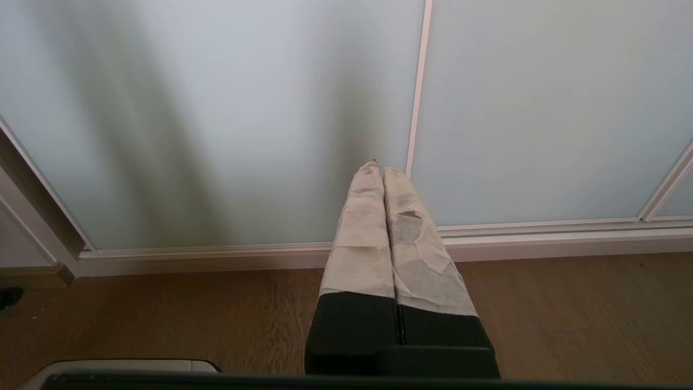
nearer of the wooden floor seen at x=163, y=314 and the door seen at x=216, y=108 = door
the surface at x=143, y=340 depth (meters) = 0.802
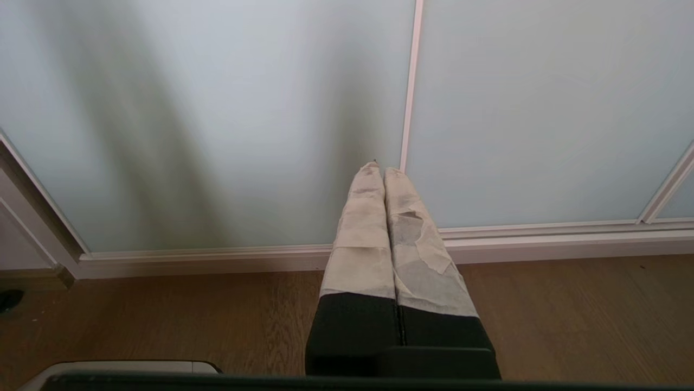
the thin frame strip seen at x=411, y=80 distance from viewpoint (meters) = 0.624
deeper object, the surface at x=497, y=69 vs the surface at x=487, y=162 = surface at x=487, y=162
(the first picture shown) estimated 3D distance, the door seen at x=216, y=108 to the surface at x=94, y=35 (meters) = 0.211
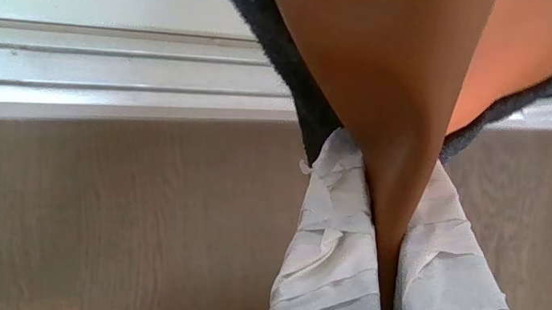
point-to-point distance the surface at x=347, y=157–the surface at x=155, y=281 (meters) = 0.689
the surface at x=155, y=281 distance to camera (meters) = 0.765
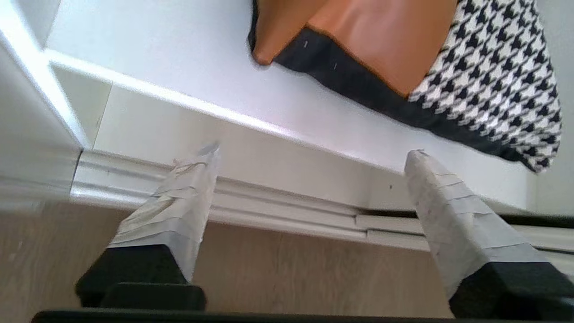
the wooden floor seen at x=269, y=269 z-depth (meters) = 0.840
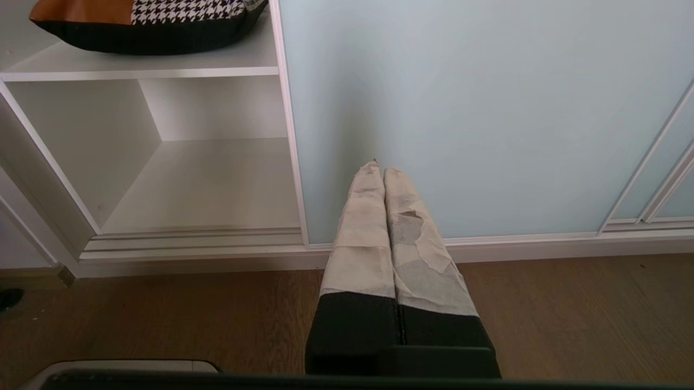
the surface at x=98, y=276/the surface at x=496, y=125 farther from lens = surface at x=98, y=276
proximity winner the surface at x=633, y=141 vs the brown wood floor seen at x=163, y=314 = surface at x=633, y=141
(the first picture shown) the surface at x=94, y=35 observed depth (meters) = 0.557
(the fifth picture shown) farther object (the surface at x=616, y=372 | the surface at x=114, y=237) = surface at x=114, y=237
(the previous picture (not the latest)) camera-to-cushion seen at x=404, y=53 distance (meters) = 0.236
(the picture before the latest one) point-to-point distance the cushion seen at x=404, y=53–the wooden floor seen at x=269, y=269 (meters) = 0.732
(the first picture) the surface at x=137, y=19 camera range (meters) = 0.543
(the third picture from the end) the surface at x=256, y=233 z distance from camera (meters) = 0.794
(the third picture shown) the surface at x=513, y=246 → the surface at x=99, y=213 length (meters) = 0.754
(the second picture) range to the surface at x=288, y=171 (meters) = 0.744
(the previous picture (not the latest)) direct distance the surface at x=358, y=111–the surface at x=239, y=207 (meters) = 0.444
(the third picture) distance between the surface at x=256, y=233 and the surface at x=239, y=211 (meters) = 0.043
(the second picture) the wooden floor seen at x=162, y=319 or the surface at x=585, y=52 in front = surface at x=585, y=52
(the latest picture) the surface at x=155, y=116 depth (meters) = 1.194
